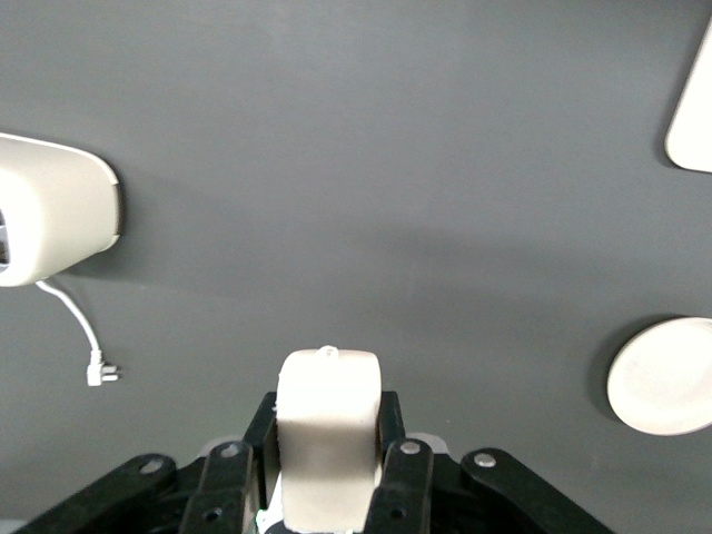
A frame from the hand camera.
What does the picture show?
A black robot gripper holds or hovers at a white rounded object over a grey surface, with other white items around it.

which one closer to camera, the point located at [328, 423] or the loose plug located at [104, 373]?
The point located at [328, 423]

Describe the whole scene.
A black gripper reaches in from the bottom edge, with a pale rounded block between its fingers. On the plain grey surface are a white item with a short cord at the left, a white disc at the right and part of another white object in the upper right corner.

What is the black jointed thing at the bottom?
A robot gripper

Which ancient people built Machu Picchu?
The Inca

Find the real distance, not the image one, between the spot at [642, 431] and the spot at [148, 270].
~30.5 in

